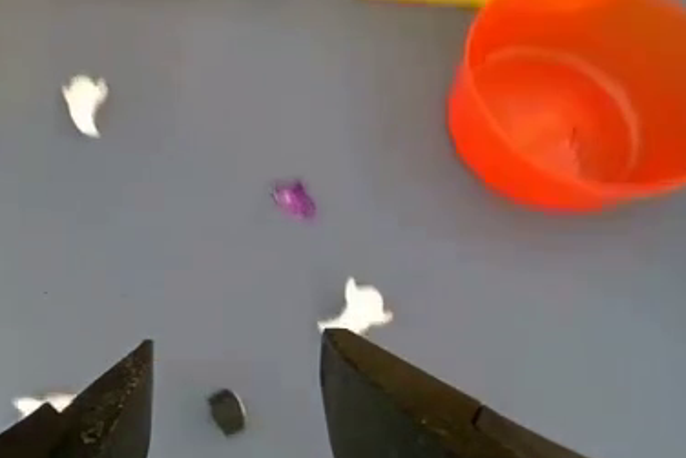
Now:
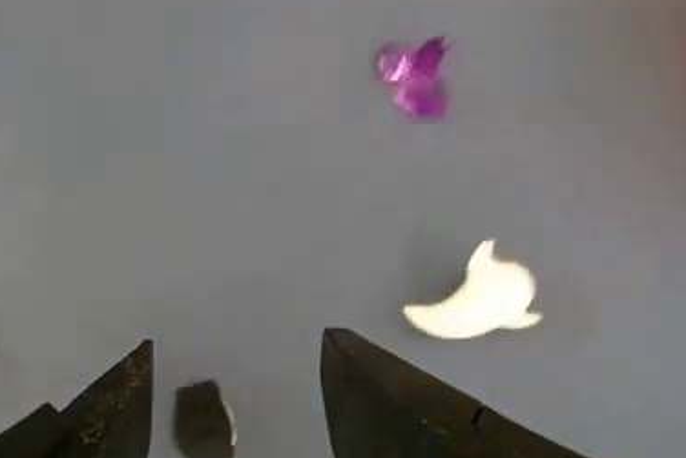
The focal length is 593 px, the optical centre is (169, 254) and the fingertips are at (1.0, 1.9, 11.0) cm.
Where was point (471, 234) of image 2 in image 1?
[344, 276]
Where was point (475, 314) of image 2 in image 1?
[357, 319]
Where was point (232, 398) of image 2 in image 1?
[241, 397]
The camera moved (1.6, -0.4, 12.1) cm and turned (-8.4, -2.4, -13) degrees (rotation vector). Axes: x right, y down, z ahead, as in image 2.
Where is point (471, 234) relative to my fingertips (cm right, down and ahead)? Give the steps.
In image 1: (344, 276)
Lens distortion: small
Corrected for the turn = (344, 276) rotated by (8.4, 2.4, 13) degrees = (372, 232)
Parallax in x = 372 - 471 = -99 px
Pixels from centre = 372 - 169 = 203 px
Depth = (focal length * move right - pixels from centre * move ahead) / parallax = (593 * 1.6 - 203 * 12.1) / (-99) = (948.8 - 2456.3) / (-99) = -1507.5 / (-99) = 15.2 cm
Right of the camera = (x - centre x) * depth / focal length = (471 - 169) * 15.2 / 593 = 7.7 cm
Down from the camera = (y - centre y) * depth / focal length = (234 - 254) * 15.2 / 593 = -0.5 cm
Offset = (right, down, depth) - fingertips = (7.7, -0.5, 15.2) - (1.0, 1.9, 11.0) = (6.7, -2.4, 4.2) cm
Would the fingertips close on that exact spot? no
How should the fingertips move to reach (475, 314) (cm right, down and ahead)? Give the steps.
In image 1: (357, 319)
Lens distortion: small
Corrected for the turn = (357, 319) rotated by (8.4, 2.4, 13) degrees = (373, 276)
Parallax in x = 373 - 475 = -102 px
Pixels from centre = 373 - 169 = 204 px
Depth = (focal length * move right - pixels from centre * move ahead) / parallax = (593 * 1.6 - 204 * 12.1) / (-102) = (948.8 - 2468.4) / (-102) = -1519.6 / (-102) = 14.9 cm
Right of the camera = (x - centre x) * depth / focal length = (475 - 169) * 14.9 / 593 = 7.7 cm
Down from the camera = (y - centre y) * depth / focal length = (314 - 254) * 14.9 / 593 = 1.5 cm
Offset = (right, down, depth) - fingertips = (7.7, 1.5, 14.9) - (1.0, 1.9, 11.0) = (6.7, -0.4, 3.9) cm
Would the fingertips close on that exact spot? no
